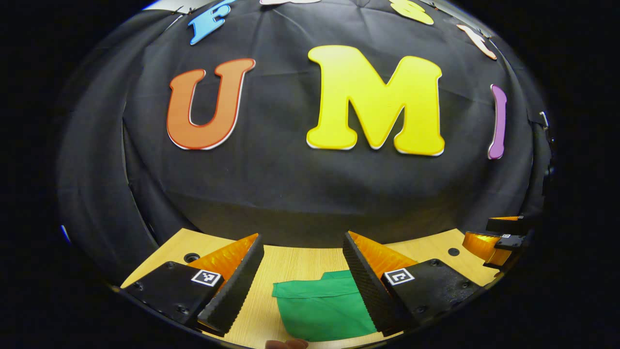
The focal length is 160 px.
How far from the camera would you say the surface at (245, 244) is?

approx. 116 millimetres

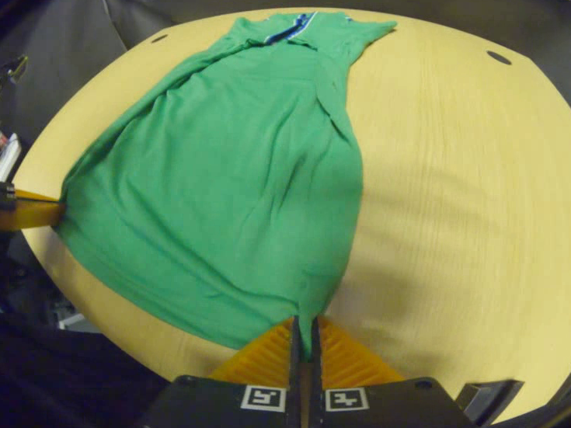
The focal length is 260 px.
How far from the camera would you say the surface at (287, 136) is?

approx. 186 millimetres

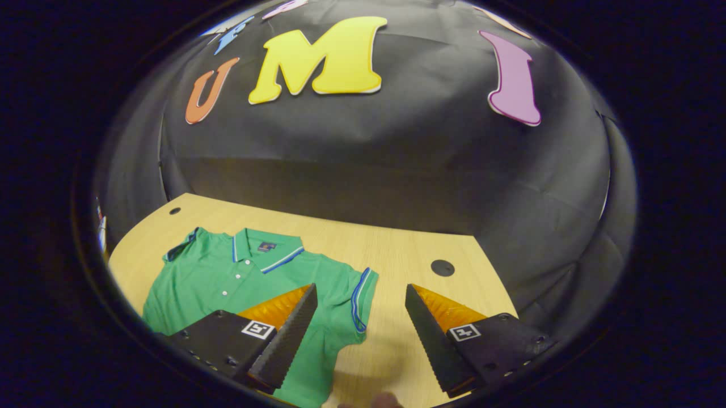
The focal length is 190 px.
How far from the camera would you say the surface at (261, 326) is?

approx. 63 millimetres

